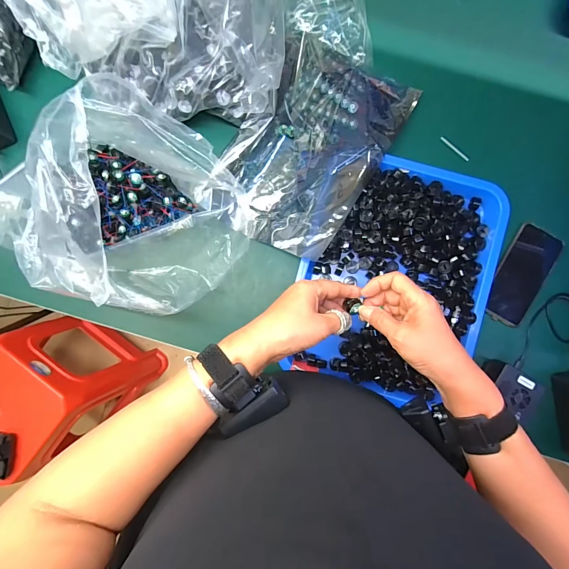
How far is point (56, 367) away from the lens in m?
0.882

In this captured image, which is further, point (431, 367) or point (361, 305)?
point (361, 305)

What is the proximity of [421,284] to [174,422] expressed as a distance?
42.7cm

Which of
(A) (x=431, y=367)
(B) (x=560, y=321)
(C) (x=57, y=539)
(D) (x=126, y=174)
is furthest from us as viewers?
(B) (x=560, y=321)

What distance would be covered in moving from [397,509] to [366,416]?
112 mm

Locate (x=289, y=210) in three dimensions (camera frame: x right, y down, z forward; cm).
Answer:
(0.9, -12.1, 53.0)

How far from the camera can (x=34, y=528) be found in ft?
0.674

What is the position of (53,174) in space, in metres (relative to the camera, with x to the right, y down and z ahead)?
(-0.247, -0.118, 0.346)

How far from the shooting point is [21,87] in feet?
1.805

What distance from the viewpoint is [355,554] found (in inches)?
6.46

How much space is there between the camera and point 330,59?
502 millimetres

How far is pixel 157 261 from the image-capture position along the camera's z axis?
559mm

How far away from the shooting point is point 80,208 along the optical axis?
0.357 meters

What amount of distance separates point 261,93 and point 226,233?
0.715 feet

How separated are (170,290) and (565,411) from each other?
658 millimetres

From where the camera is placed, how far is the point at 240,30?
0.461 m

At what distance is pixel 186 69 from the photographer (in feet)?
1.516

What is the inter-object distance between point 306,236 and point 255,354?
9.52 inches

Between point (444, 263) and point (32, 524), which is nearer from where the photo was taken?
point (32, 524)

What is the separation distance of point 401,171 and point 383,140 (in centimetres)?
5.9

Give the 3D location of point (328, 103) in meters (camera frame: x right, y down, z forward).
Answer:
(0.068, -0.283, 0.505)

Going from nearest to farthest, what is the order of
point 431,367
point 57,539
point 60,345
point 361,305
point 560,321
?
point 57,539 → point 431,367 → point 361,305 → point 560,321 → point 60,345
